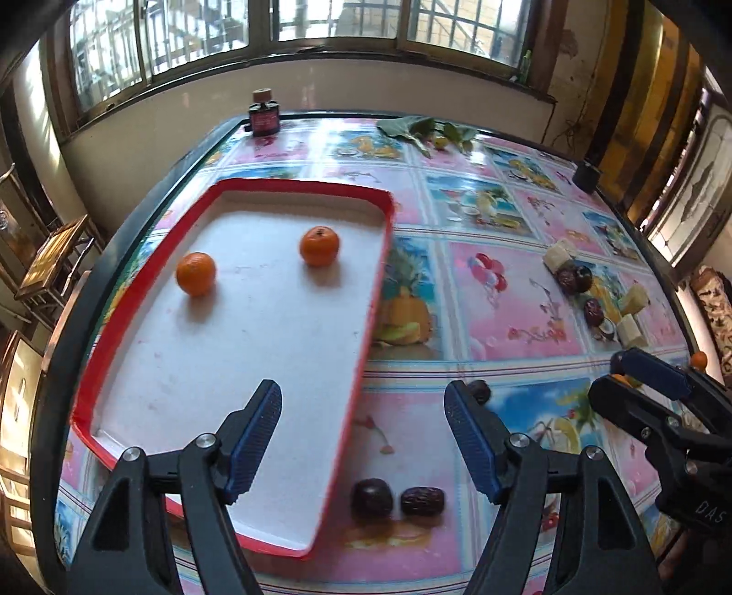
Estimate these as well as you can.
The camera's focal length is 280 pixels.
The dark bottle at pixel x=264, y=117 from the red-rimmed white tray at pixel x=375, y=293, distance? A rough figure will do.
409mm.

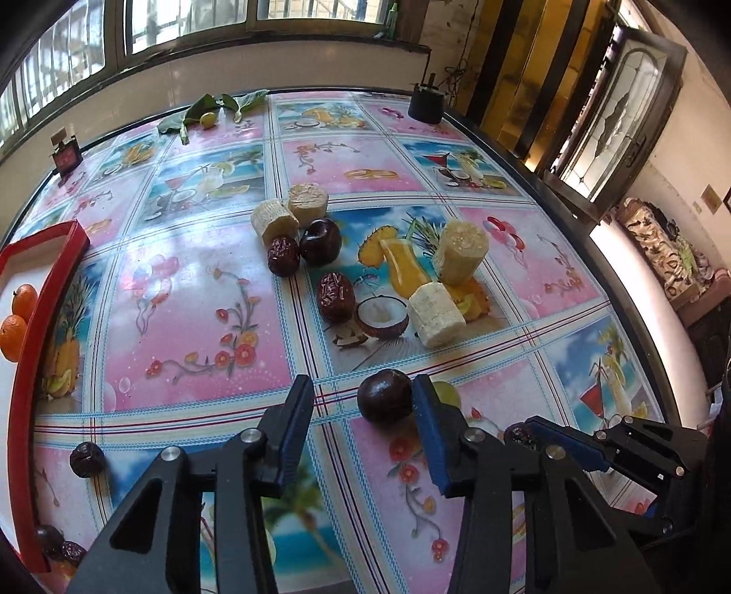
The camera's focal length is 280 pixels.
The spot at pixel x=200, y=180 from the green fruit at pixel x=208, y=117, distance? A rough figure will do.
160mm.

